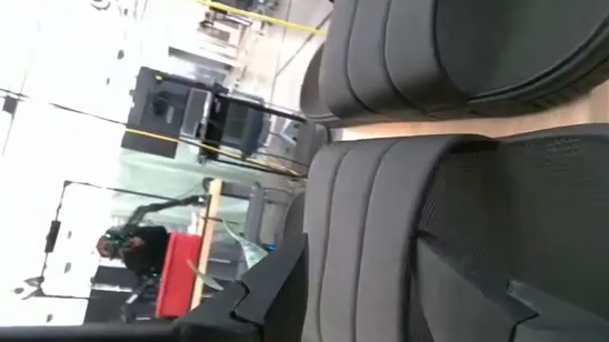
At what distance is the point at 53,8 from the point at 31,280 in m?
2.251

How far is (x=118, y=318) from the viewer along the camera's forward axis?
298.3 centimetres

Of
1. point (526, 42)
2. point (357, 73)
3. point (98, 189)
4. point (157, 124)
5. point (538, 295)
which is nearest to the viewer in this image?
point (538, 295)

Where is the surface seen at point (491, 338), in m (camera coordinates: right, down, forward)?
(0.034, 0.030, 0.062)

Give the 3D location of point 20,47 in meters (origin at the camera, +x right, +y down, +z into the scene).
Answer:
(-2.283, -0.997, 3.034)

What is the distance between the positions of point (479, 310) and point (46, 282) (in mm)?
3794

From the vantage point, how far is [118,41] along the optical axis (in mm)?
3270

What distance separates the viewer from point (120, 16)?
327.3 cm

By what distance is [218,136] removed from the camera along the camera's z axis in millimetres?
2797

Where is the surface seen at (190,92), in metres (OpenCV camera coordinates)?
(-0.852, -0.588, 2.769)

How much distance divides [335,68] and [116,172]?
11.254 ft

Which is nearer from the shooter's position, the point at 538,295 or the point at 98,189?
the point at 538,295

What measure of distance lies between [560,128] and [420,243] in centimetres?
7.3

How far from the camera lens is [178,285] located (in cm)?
259.7

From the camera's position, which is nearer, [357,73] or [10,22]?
[357,73]

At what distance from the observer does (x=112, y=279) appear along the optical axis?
118.44 inches

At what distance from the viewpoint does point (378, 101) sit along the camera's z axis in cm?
16.5

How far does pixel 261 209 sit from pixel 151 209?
1169mm

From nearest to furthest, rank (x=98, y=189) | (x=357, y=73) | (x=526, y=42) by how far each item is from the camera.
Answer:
(x=526, y=42) → (x=357, y=73) → (x=98, y=189)

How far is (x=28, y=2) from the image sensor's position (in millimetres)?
3051

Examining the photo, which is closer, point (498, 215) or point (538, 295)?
point (538, 295)

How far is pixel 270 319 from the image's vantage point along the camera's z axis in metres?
0.066

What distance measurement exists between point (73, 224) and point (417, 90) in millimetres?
3599
